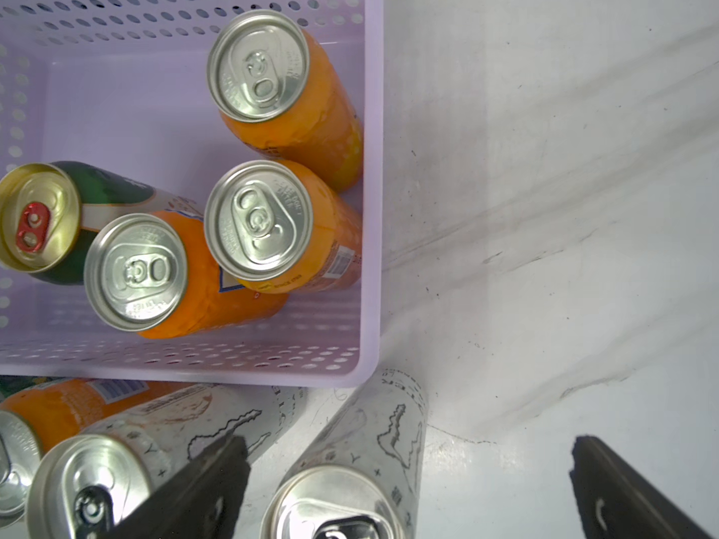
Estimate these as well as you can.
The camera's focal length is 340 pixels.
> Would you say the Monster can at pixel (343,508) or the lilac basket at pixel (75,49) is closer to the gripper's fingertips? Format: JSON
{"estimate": "Monster can"}
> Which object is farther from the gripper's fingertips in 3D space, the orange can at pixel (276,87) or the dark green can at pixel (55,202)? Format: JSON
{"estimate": "dark green can"}
